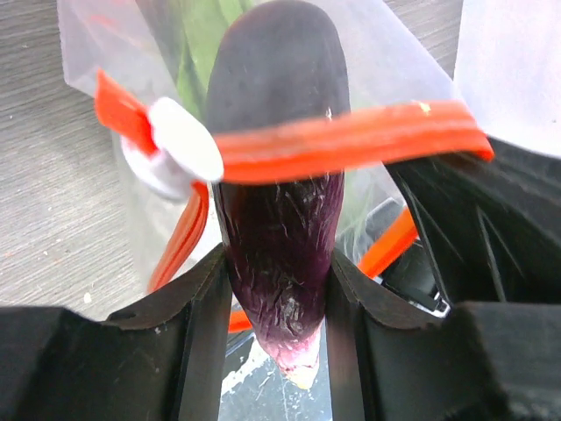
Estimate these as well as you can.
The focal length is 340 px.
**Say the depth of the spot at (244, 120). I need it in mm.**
95 millimetres

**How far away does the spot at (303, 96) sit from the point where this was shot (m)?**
0.093 metres

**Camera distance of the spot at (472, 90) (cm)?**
56.9 centimetres

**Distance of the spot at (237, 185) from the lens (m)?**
0.099 metres

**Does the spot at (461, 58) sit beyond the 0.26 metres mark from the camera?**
Yes

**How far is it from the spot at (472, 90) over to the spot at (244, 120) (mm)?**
605 millimetres

